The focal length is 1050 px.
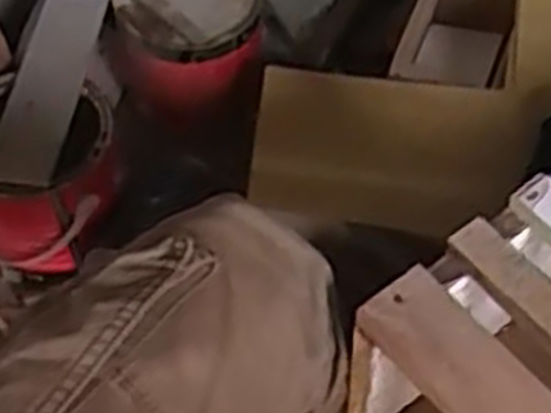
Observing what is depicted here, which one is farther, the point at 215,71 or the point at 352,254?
the point at 215,71

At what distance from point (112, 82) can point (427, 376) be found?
71.5 centimetres

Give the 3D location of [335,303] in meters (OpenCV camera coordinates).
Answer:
(0.039, 0.064, 0.688)

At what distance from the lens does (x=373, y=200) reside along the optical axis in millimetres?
1035

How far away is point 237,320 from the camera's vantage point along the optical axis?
0.561 meters

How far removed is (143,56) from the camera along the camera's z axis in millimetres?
1059

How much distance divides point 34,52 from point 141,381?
0.597 metres

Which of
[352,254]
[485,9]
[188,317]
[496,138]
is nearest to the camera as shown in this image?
[188,317]

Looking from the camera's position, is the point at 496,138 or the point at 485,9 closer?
the point at 496,138

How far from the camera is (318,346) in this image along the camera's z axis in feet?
2.014

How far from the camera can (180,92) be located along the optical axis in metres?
1.102

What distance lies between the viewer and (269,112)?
103.7 cm

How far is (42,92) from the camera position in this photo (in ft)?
3.339

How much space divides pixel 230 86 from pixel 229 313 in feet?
1.890

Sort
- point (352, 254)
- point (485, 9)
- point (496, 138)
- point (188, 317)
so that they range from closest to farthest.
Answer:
point (188, 317) → point (352, 254) → point (496, 138) → point (485, 9)

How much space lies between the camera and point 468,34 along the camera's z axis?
1.193 meters

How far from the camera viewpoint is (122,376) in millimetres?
513

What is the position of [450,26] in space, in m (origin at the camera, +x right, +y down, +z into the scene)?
(0.200, -0.206, 1.189)

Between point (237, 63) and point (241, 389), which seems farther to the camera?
point (237, 63)

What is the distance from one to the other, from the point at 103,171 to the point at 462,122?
35.2cm

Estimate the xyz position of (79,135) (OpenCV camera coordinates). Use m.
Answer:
(-0.183, -0.066, 1.001)

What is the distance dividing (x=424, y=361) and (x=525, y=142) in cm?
48.5

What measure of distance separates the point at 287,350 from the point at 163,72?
0.546 meters
